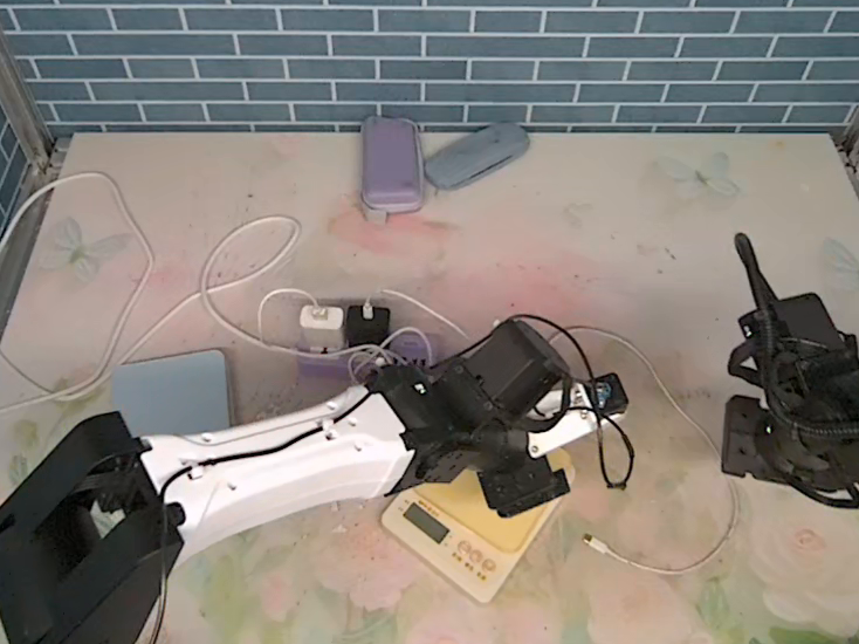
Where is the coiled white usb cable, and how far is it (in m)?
(316, 308), 0.923 m
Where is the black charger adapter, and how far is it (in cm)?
(362, 331), 95.0 cm
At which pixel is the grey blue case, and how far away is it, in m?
(489, 150), 1.198 m
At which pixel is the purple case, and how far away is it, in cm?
(392, 168), 117.6 cm
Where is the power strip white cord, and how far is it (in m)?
(129, 340), 1.017 m
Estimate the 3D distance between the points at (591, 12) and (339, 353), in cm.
53.7
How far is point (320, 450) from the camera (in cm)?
53.5
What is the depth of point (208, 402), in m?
0.95
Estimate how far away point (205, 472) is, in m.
0.48
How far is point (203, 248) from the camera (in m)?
1.12
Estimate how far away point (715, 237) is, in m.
1.14
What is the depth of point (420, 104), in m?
1.23
